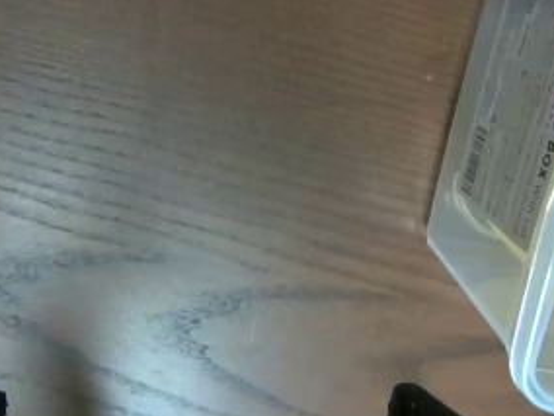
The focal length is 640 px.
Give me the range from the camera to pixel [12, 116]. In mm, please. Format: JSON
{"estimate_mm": 239}
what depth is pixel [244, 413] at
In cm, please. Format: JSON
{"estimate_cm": 31.3}
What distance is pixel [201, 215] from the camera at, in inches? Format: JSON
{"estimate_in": 10.7}
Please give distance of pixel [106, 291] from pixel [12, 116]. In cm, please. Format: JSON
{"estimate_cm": 8.7}
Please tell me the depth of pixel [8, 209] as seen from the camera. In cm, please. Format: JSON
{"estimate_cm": 25.3}
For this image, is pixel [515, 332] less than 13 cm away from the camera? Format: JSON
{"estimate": false}
